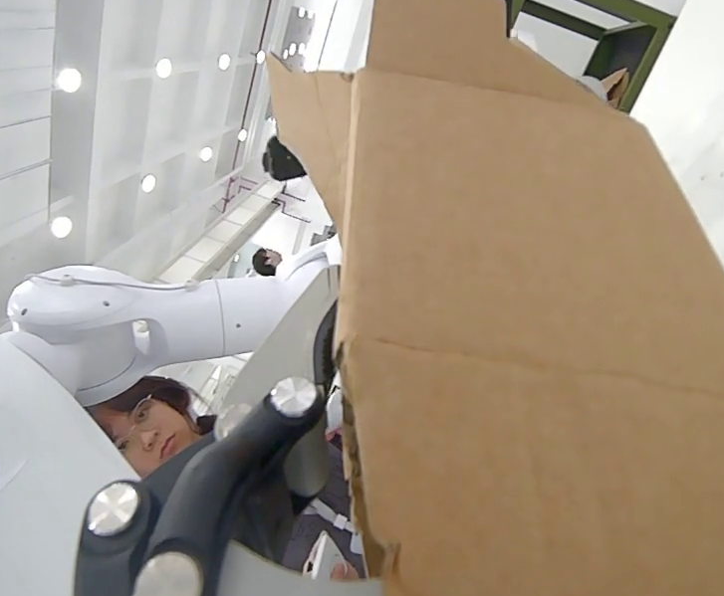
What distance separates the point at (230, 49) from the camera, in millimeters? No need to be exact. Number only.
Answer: 5940
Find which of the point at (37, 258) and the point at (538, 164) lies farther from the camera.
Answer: point at (37, 258)
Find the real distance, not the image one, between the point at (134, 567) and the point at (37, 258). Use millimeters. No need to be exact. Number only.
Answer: 5418
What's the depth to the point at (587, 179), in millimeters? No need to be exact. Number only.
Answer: 87
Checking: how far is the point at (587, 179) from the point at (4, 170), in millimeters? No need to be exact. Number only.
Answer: 4955
